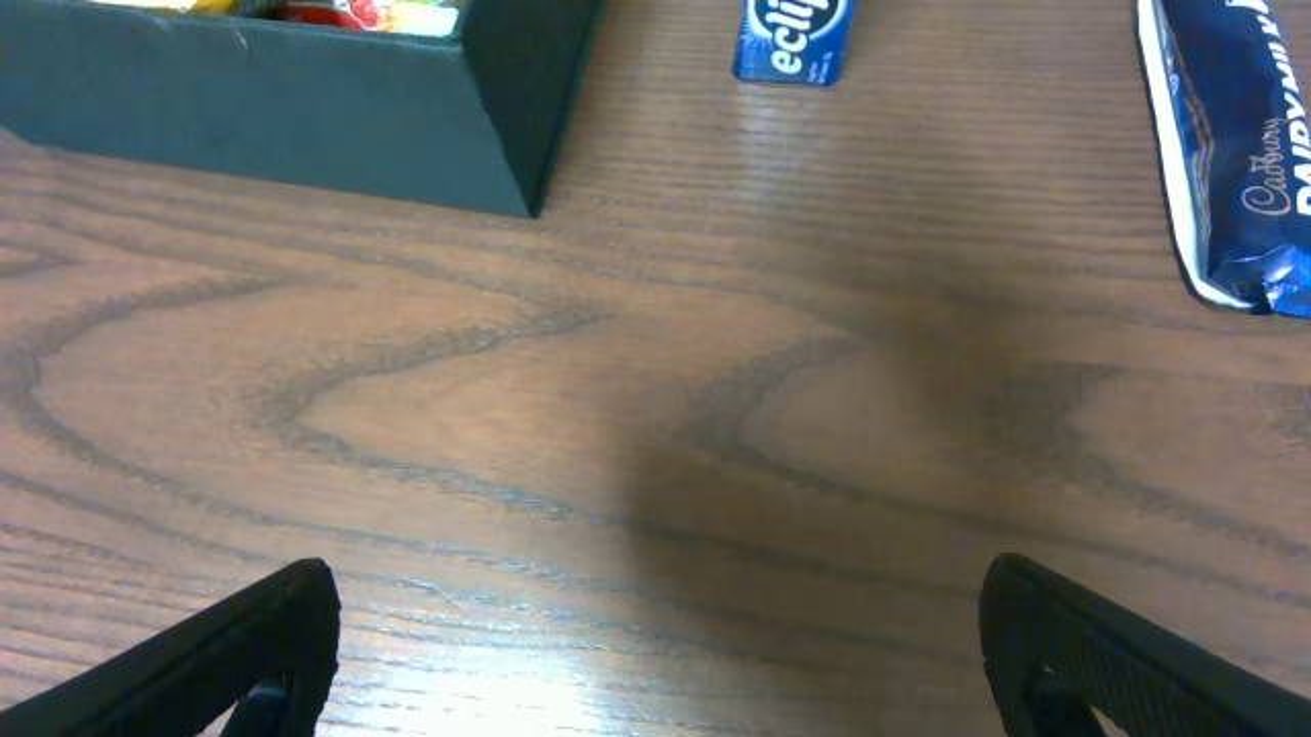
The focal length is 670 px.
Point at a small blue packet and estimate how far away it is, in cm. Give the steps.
Position in the image: (799, 48)
Edge pixels: (740, 36), (844, 43)
Size in pixels = sqrt((844 - 740)**2 + (43 - 36)**2) = 104 px
Actual size ~ 3.5 cm
Distance from the camera = focal length * actual size / size in pixels = 670 * 3.5 / 104 = 22.5 cm
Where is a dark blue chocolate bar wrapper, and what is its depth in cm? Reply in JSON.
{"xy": [1217, 64], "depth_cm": 21.4}
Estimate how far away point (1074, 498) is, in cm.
18.8
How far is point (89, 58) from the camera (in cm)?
19.4
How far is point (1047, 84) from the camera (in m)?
0.236
